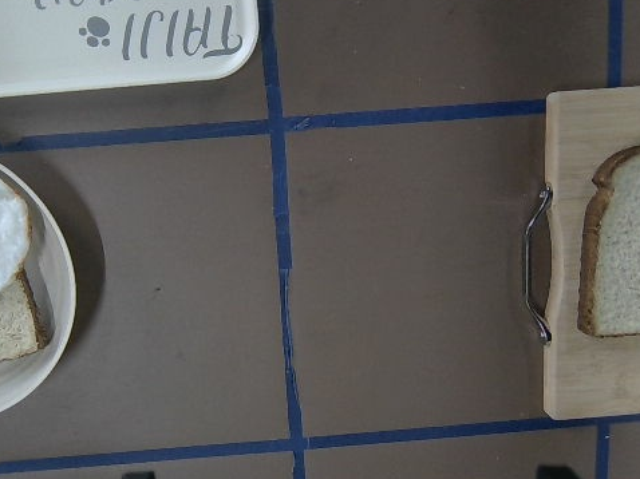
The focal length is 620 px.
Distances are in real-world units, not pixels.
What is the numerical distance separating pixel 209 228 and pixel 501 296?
21.8 centimetres

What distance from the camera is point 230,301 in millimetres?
448

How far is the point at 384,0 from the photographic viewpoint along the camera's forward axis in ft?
1.390

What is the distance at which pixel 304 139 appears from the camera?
43.4 centimetres

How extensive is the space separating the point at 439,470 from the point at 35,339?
1.031 ft

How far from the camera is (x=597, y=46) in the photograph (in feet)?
1.440

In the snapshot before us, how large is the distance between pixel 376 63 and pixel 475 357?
0.741ft

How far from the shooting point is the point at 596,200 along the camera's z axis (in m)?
0.434

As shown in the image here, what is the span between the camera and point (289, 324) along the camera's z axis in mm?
454

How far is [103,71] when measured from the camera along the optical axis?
0.414 m

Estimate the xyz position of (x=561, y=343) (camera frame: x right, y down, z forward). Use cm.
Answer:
(17.5, 7.5, 45.5)

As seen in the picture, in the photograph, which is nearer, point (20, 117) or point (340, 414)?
point (20, 117)

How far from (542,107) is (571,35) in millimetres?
51

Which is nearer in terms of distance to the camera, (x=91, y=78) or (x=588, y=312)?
(x=91, y=78)

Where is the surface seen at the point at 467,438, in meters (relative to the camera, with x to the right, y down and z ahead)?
(0.113, 0.152, 0.477)

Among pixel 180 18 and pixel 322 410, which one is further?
pixel 322 410

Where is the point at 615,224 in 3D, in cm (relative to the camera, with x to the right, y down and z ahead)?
(20.1, -1.0, 43.2)

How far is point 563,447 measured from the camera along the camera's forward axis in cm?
48.4

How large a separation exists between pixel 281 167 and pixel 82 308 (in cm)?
17.5

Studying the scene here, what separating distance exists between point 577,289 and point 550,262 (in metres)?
0.026

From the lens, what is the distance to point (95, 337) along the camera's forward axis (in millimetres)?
445
